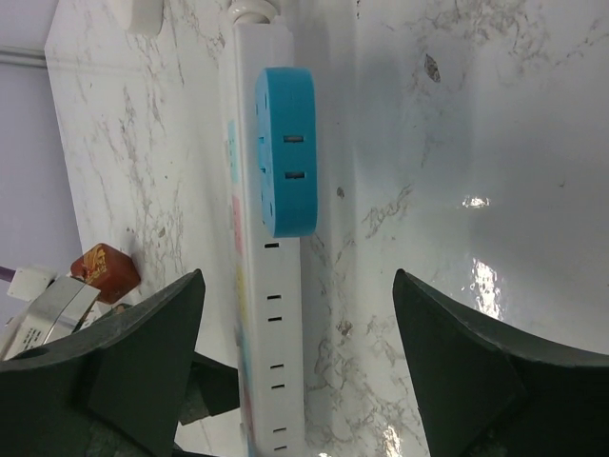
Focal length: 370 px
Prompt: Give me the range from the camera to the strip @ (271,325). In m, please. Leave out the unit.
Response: 0.209

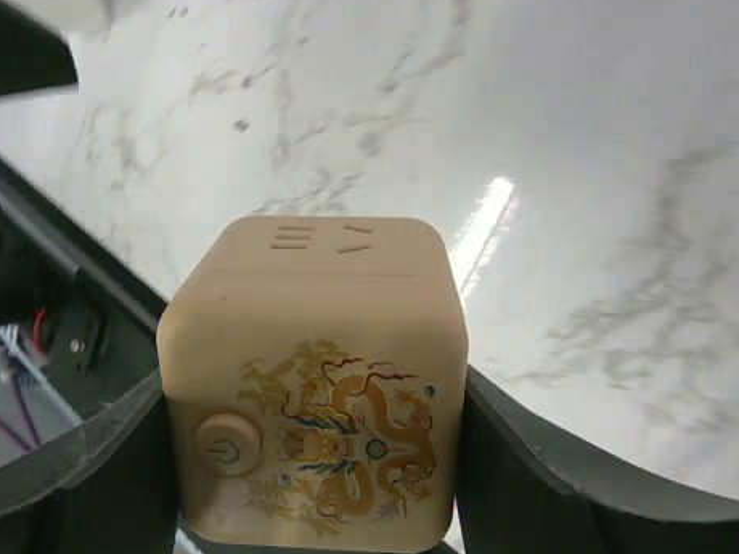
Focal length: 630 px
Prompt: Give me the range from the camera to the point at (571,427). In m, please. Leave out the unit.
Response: 0.300

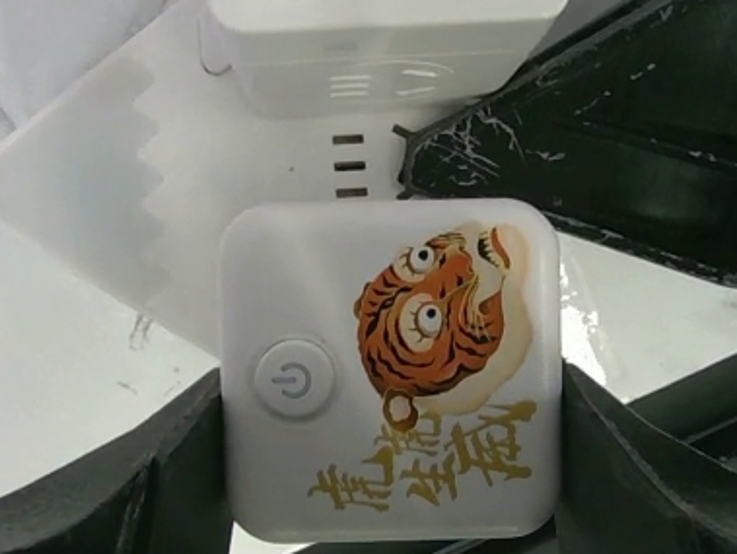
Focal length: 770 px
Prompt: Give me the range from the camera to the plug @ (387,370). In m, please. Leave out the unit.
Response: 0.127

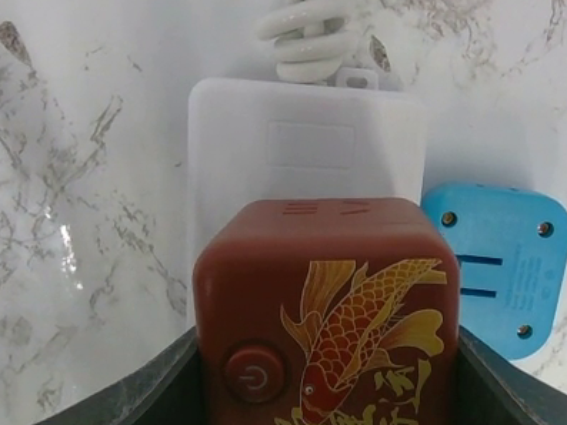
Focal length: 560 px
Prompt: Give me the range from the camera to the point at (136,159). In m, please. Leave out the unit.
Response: 0.214

